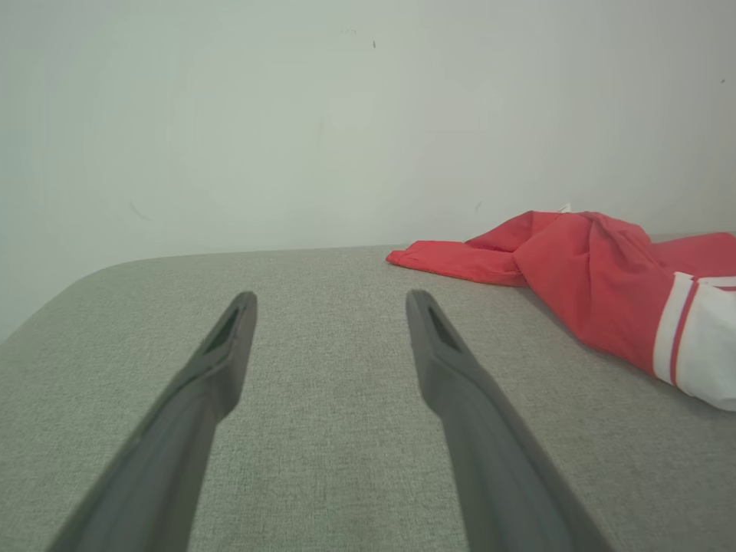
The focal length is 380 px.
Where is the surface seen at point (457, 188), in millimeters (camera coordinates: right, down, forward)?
(150, -147, 657)

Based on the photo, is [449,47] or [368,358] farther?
[449,47]

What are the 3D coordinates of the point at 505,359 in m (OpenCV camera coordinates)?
(0.104, 0.064, 0.291)

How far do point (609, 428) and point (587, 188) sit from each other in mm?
556

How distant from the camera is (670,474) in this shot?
0.22 metres

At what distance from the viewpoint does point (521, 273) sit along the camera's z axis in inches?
14.89

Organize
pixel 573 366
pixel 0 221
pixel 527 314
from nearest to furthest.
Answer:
pixel 573 366 → pixel 527 314 → pixel 0 221

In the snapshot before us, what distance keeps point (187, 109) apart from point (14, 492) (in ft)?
1.74

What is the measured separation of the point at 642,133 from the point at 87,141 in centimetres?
90.0

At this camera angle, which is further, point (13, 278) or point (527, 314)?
point (13, 278)

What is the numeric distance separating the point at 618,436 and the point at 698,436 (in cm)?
5.2

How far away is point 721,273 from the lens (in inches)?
11.36

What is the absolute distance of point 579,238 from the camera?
1.123 feet

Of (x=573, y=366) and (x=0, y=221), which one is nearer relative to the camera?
(x=573, y=366)

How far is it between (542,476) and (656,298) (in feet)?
0.88

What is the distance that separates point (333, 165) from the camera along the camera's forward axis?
61.2cm

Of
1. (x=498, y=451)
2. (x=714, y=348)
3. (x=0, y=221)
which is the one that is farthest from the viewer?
(x=0, y=221)

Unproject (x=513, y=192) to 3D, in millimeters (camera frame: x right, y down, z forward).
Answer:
(248, -142, 674)

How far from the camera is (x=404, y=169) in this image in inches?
24.82

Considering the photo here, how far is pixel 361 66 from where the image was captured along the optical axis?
0.56m

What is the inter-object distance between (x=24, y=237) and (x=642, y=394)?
86.4 cm

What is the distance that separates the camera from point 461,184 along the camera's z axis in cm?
65.5

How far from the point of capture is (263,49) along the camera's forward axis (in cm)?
53.2
